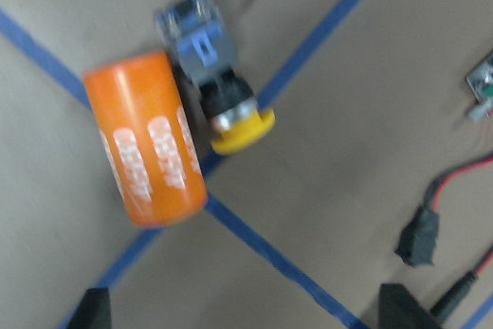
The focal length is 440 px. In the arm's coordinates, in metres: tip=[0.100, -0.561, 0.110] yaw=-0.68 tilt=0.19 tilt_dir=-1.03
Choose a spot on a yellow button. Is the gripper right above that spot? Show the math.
Yellow button: pixel (218, 84)
Going straight down, the gripper lands at: (193, 197)
Error right in the image: about 0.011 m
Error up in the image: about 0.072 m
Image right, in the arm's axes = (cos(yaw), sin(yaw)) = (cos(-0.68), sin(-0.68)) = (0.778, -0.629)
Image up, in the arm's axes = (-sin(yaw), cos(yaw)) = (0.629, 0.778)
Move = error right * image right + error up * image up = 0.011 * (0.778, -0.629) + 0.072 * (0.629, 0.778) = (0.054, 0.049) m
Target = tip + move = (0.100, -0.561) + (0.054, 0.049) = (0.154, -0.512) m
Length of the move = sqrt(0.054^2 + 0.049^2) = 0.073 m
Lined up (within 0.02 m)? 0.073 >= 0.02, so no
